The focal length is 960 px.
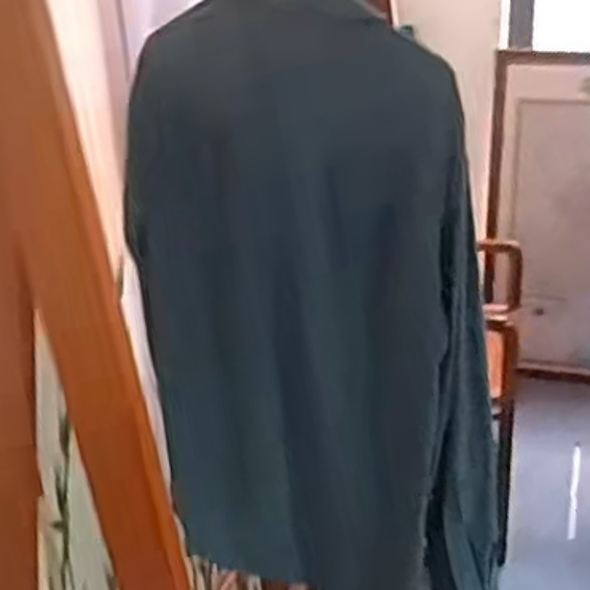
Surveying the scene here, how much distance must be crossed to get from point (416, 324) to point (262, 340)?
0.734ft

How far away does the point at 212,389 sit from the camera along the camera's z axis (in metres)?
1.209

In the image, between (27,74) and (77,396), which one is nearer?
(27,74)

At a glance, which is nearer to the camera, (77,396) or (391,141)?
(77,396)

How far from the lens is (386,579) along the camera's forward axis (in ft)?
3.737

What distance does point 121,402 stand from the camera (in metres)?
0.582

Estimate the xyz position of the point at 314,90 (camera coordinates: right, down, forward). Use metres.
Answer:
(0.021, -0.212, 1.003)

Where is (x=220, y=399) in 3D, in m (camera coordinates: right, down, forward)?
(-0.093, 0.132, 1.210)

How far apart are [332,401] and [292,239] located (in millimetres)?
194

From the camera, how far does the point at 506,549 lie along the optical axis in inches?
90.46

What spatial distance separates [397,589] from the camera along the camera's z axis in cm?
112.8

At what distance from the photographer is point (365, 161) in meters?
0.993

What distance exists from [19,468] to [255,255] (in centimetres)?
50.2

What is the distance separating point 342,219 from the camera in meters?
1.035

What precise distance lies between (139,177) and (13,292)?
0.572 m

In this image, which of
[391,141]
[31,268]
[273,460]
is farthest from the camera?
[273,460]

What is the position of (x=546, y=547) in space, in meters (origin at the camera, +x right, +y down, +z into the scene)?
(0.630, 0.634, 2.355)

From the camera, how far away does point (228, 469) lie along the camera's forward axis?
124.6 cm

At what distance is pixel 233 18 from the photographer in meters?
1.020

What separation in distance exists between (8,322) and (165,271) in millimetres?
569

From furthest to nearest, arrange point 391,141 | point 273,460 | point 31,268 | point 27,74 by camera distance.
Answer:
point 273,460, point 391,141, point 31,268, point 27,74

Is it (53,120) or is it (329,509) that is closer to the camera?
(53,120)

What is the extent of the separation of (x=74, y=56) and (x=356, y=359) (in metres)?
0.504
